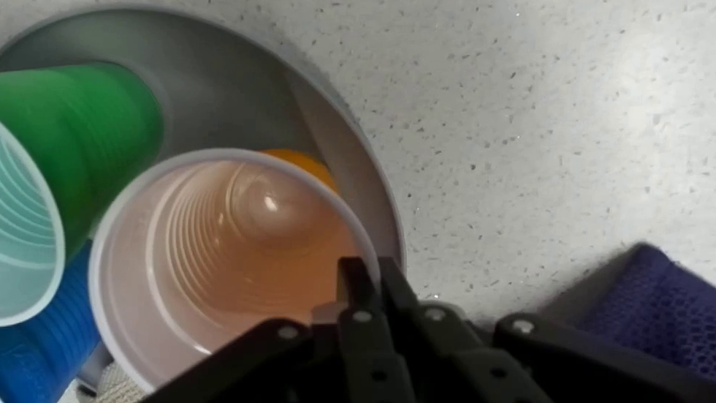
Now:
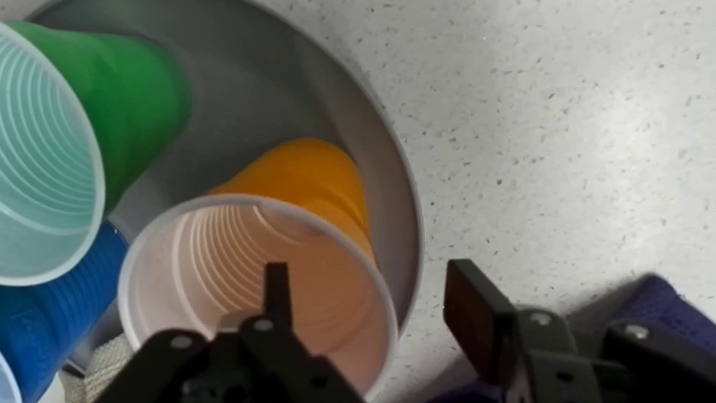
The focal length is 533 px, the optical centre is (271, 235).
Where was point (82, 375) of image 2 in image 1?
[95, 394]
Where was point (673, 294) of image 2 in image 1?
[667, 262]
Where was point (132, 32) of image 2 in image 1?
[93, 60]
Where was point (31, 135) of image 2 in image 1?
[4, 175]
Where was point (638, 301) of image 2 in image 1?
[630, 273]
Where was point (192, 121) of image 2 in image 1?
[163, 139]
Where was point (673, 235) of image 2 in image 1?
[659, 202]
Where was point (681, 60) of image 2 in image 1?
[642, 23]
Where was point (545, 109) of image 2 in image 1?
[509, 89]
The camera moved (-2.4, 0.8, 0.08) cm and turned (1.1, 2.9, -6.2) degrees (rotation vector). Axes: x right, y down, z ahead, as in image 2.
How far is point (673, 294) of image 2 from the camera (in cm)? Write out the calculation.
Match in image 1: (667, 262)
Lens distortion: small
Without the rotation = (667, 262) rotated by (-1.1, -2.9, 6.2) degrees = (622, 311)
Disparity in x = 622 - 673 = -51 px
Pixels from centre = 622 - 271 = 351 px
Depth = (focal length * move right - pixels from centre * move ahead) / disparity = (533 * (-2.4) - 351 * 0.08) / (-51) = (-1279.2 - 28.08) / (-51) = -1307.28 / (-51) = 25.6 cm
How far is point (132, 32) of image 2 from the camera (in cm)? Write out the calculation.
Match in image 1: (93, 60)
Lens distortion: small
Without the rotation = (93, 60) rotated by (-1.1, -2.9, 6.2) degrees = (84, 48)
Disparity in x = 84 - 132 = -48 px
Pixels from centre = 84 - 271 = -187 px
Depth = (focal length * move right - pixels from centre * move ahead) / disparity = (533 * (-2.4) - (-187) * 0.08) / (-48) = (-1279.2 - (-14.96)) / (-48) = -1264.24 / (-48) = 26.3 cm
